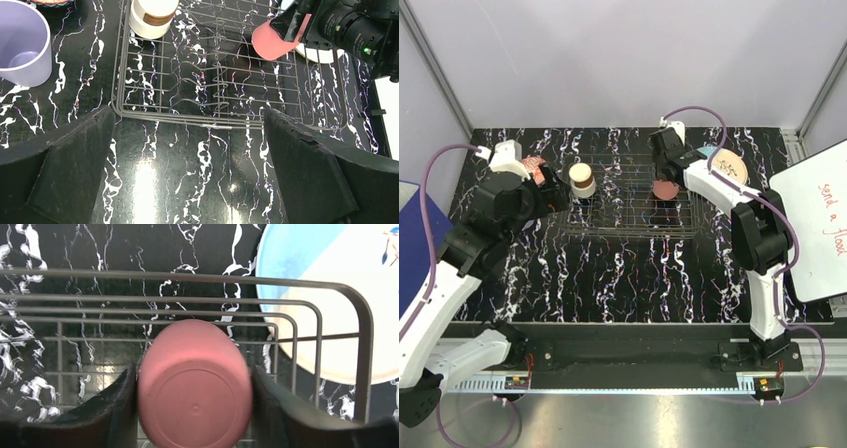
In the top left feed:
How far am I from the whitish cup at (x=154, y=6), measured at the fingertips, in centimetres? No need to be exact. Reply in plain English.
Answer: The straight-line distance between the gripper tips and the whitish cup at (x=154, y=6) is 27 cm.
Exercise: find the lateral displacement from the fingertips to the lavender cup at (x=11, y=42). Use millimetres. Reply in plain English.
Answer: The side-to-side move that centers the gripper on the lavender cup at (x=11, y=42) is 257 mm to the left.
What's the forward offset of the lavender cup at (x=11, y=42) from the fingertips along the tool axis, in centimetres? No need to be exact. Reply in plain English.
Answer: The along-axis distance from the fingertips to the lavender cup at (x=11, y=42) works out to 19 cm.
